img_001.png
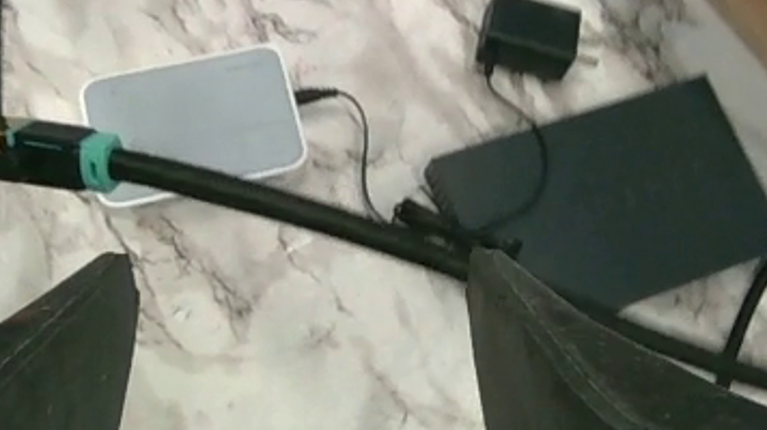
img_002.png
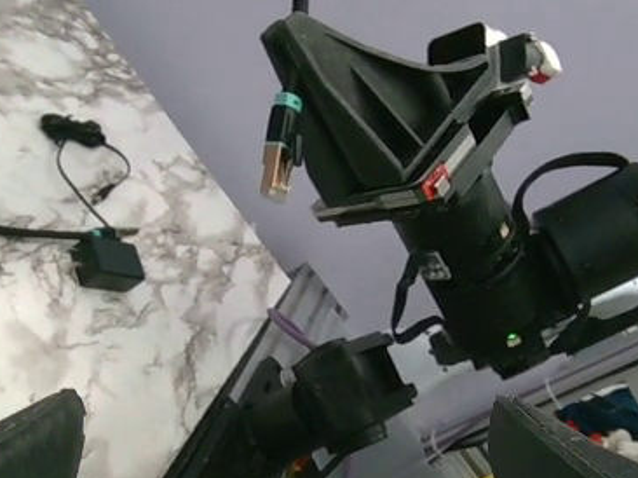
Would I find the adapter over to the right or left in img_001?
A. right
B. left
A

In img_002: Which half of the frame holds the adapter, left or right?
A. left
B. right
A

